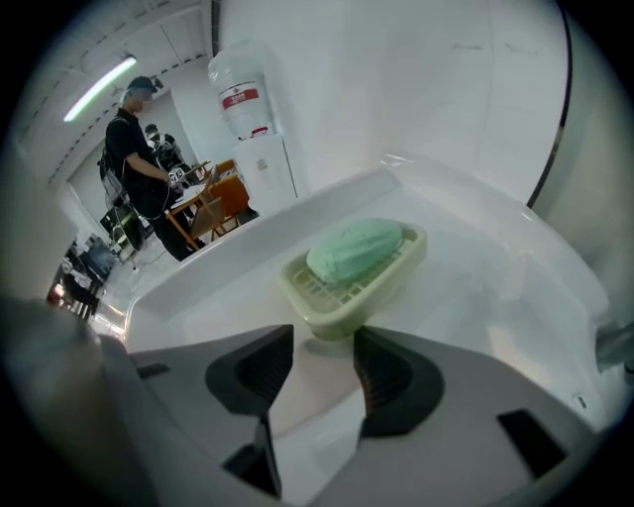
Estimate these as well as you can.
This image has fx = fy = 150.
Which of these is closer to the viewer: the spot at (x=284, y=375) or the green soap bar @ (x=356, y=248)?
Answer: spot at (x=284, y=375)
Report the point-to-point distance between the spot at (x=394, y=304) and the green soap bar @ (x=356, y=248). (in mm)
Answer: 66
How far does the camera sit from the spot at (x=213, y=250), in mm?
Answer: 165
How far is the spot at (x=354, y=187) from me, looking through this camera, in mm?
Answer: 233
